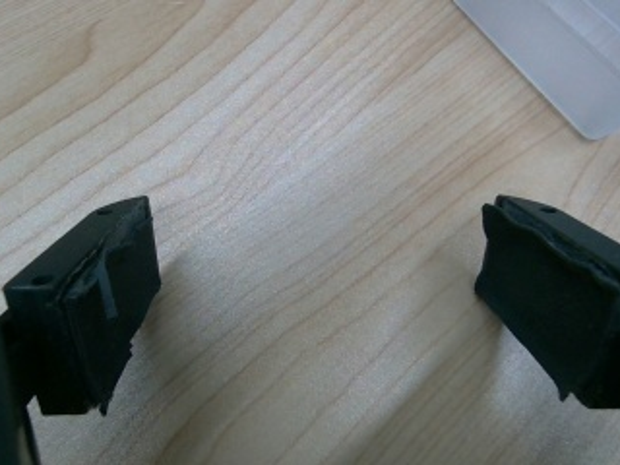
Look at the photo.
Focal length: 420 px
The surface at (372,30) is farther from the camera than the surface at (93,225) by six centimetres.
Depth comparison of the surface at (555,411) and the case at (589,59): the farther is the case at (589,59).
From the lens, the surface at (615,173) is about twelve centimetres away.
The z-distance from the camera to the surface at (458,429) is nine centimetres.
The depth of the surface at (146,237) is nine centimetres.
